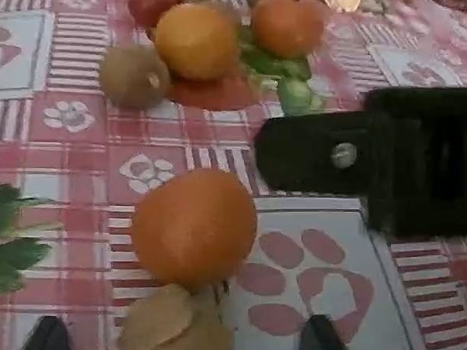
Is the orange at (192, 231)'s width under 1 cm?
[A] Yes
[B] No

B

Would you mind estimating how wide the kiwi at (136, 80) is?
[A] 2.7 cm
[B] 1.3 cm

A

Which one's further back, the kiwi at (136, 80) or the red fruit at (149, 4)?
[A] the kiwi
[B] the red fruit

B

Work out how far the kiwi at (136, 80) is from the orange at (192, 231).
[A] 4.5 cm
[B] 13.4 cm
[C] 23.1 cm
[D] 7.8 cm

D

